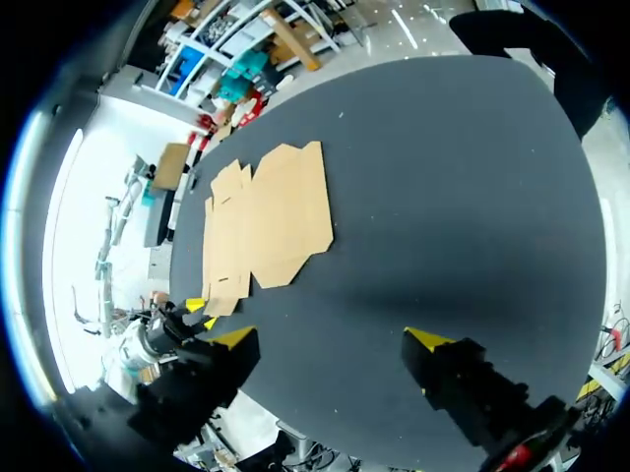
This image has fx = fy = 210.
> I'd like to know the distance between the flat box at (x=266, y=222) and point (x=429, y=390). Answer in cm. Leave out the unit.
34.4
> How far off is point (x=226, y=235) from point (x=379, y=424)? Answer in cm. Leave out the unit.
46.2
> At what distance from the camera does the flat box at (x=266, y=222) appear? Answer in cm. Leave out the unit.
35.2
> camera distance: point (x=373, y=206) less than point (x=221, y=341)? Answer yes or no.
no
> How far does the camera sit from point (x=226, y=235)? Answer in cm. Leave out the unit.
42.6
